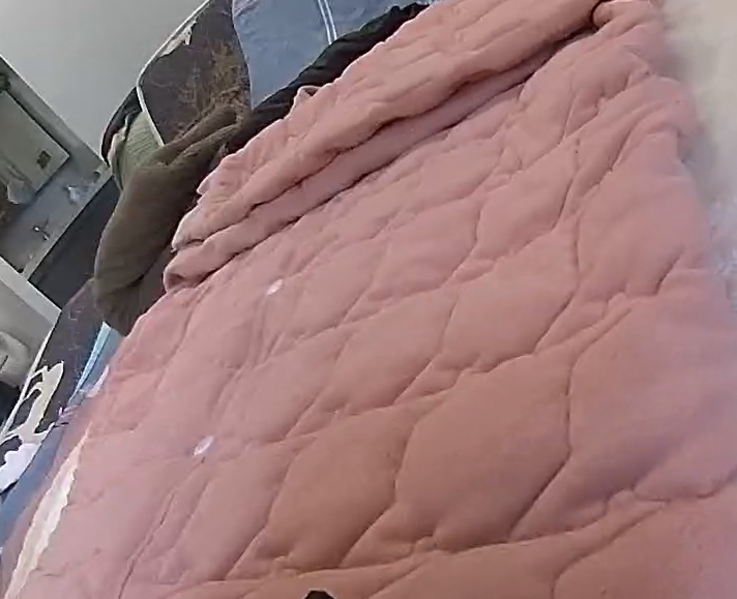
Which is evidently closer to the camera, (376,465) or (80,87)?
(376,465)

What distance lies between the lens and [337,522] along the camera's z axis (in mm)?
162

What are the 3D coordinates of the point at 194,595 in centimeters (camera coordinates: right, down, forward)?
(-6.1, 9.0, 18.6)

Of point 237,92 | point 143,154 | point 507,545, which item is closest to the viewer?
point 507,545

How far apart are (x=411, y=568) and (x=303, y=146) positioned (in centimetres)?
32.8

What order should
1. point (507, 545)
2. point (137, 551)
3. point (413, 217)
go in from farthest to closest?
point (413, 217) > point (137, 551) > point (507, 545)

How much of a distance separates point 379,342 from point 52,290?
3.435m

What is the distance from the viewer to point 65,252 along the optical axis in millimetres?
3258

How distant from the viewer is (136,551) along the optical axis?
0.797ft

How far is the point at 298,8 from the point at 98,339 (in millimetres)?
781

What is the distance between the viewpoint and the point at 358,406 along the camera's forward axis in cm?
19.6

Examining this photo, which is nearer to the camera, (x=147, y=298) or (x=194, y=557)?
(x=194, y=557)

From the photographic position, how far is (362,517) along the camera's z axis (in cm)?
15.7

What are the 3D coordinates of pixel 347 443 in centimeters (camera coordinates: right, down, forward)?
(-0.7, 4.2, 18.6)

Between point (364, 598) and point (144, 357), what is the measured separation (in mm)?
362

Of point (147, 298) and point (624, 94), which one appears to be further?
point (147, 298)

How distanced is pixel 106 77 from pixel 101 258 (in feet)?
4.726

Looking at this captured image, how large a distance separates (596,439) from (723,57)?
19.4 cm

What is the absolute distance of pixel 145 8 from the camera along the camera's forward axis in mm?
1654

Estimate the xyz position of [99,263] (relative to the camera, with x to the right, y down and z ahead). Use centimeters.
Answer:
(-33.4, -5.8, 73.9)

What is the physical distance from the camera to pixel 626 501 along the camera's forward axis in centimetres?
10.6

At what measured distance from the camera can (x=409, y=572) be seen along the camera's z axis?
0.132m

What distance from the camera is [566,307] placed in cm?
15.8
